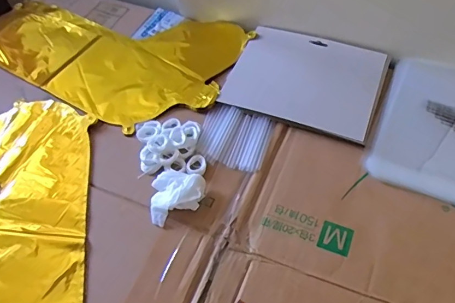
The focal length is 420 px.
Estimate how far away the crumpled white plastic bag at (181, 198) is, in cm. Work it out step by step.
Edge pixels: (164, 170), (164, 225)
Actual size ≈ 6.1 cm
Size in the image = 225 − 170 = 55 px
Distance = focal length × actual size / size in the image = 420 × 6.1 / 55 = 46.6 cm
